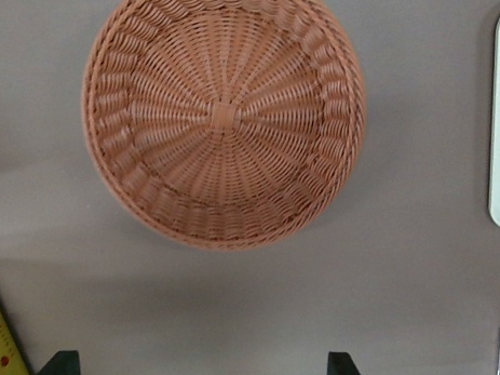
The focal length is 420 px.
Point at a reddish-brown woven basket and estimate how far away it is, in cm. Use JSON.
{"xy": [225, 91], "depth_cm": 45.8}
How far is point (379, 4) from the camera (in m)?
0.431
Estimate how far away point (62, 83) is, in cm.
47.3
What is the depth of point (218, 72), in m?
0.452
